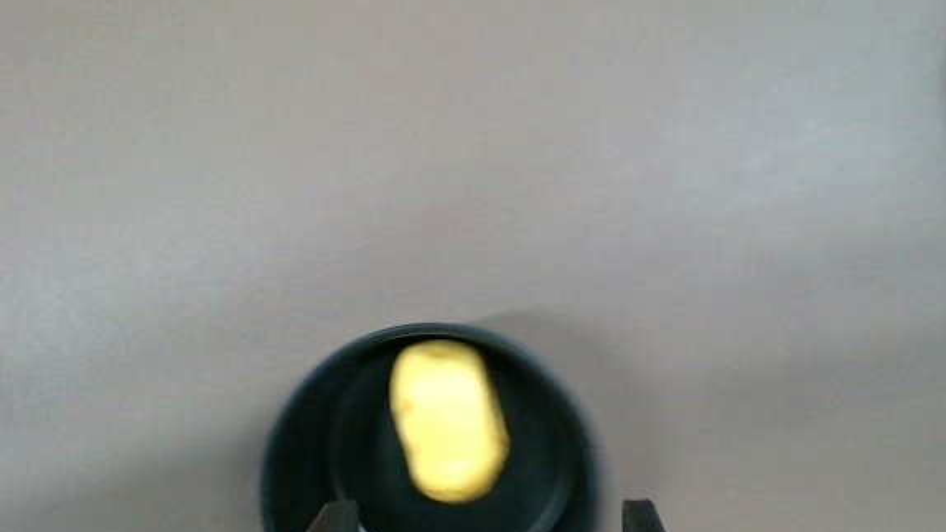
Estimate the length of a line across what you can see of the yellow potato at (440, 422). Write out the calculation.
True span ≈ 5.5 cm
Edges: (400, 435), (497, 405)
Span in pixels = √((497 - 400)² + (435 - 405)²) = 102 px
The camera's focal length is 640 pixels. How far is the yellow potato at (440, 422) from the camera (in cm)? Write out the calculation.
Depth = focal length × true span / span in pixels = 640 × 5.5 / 102 = 34.5 cm
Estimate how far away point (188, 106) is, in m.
0.395
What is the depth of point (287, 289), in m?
0.396
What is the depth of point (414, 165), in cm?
39.5
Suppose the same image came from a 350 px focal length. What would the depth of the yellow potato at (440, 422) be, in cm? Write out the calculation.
Depth = focal length × true span / span in pixels = 350 × 5.5 / 102 = 18.9 cm
